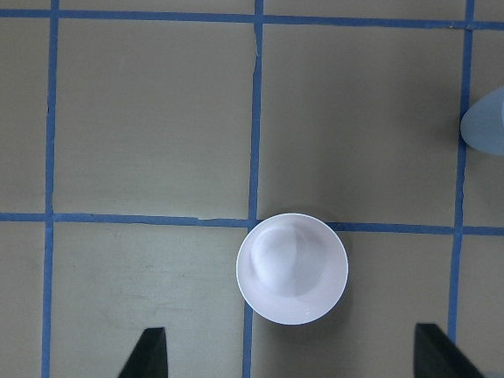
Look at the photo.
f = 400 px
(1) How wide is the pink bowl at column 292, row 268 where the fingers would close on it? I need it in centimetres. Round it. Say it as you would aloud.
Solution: twelve centimetres
